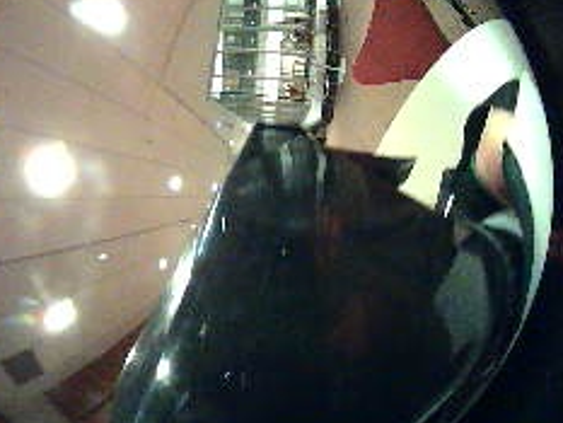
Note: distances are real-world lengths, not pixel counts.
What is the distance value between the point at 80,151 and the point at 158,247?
6.739 feet

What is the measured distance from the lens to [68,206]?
3.389 feet

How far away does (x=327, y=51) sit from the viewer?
274.0 cm

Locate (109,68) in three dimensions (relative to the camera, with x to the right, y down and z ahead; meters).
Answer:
(-1.619, -1.411, 0.975)

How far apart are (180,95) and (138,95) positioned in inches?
32.48

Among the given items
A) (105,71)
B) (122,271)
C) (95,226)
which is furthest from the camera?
(122,271)

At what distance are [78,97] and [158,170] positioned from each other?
1.522 meters

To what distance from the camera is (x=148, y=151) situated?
6.428ft

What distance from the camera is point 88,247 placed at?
1.349 m

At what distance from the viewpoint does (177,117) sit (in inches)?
90.68

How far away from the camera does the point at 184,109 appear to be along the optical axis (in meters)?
2.417

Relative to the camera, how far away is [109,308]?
1780 millimetres

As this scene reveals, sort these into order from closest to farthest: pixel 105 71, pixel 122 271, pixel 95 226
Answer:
pixel 105 71
pixel 95 226
pixel 122 271

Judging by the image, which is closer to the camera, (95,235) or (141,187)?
(95,235)

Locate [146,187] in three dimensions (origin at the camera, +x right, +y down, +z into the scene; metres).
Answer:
(-1.836, -0.297, 2.112)

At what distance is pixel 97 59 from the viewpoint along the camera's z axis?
2.600ft

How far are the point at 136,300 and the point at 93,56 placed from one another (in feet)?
11.389

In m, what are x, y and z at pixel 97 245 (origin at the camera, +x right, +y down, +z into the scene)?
(-2.054, 0.488, 1.484)

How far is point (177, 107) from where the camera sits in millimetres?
2238

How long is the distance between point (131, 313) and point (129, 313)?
56 millimetres

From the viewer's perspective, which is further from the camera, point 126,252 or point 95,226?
point 126,252

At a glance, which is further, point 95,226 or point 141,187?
point 141,187

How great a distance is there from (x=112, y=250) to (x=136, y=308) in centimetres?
135.9
